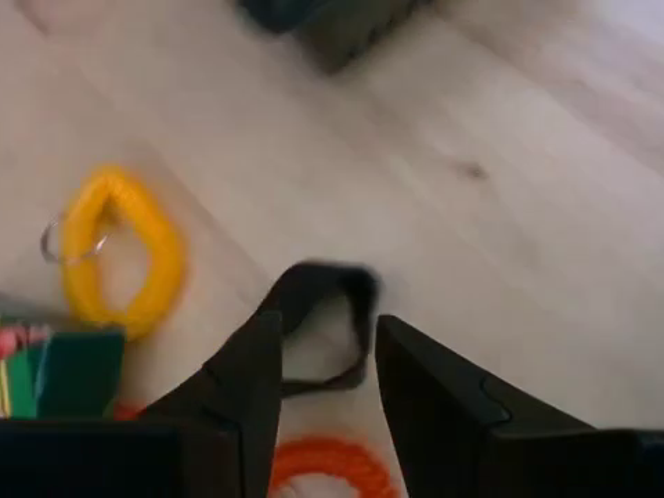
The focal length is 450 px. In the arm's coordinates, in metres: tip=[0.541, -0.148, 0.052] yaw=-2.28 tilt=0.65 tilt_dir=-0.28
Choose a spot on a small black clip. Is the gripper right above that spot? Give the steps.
Small black clip: pixel (320, 325)
Going straight down, the gripper lands at: (345, 336)
Gap right in the image ~ -0.007 m
Gap up in the image ~ 0.003 m
Image right, in the arm's axes = (cos(yaw), sin(yaw)) = (cos(-2.28), sin(-2.28)) = (-0.651, -0.759)
Image up, in the arm's axes = (-sin(yaw), cos(yaw)) = (0.759, -0.651)
Move = gap right * image right + gap up * image up = -0.007 * (-0.651, -0.759) + 0.003 * (0.759, -0.651) = (0.007, 0.003) m
Goal = tip + move = (0.541, -0.148) + (0.007, 0.003) = (0.548, -0.145) m
Length of the move = sqrt(0.007**2 + 0.003**2) = 0.008 m
Lined up (within 0.02 m)? 0.008 < 0.02, so yes
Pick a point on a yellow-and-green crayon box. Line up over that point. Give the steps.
Yellow-and-green crayon box: pixel (4, 367)
Going straight down, the gripper lands at: (345, 336)
Gap right in the image ~ -0.085 m
Gap up in the image ~ -0.008 m
Image right, in the arm's axes = (cos(yaw), sin(yaw)) = (cos(-2.28), sin(-2.28)) = (-0.651, -0.759)
Image up, in the arm's axes = (-sin(yaw), cos(yaw)) = (0.759, -0.651)
Move = gap right * image right + gap up * image up = -0.085 * (-0.651, -0.759) + (-0.008) * (0.759, -0.651) = (0.049, 0.070) m
Goal = tip + move = (0.541, -0.148) + (0.049, 0.070) = (0.590, -0.078) m
Length of the move = sqrt(0.049**2 + 0.070**2) = 0.085 m
Lined up before the move (within 0.02 m)? 0.085 >= 0.02, so no
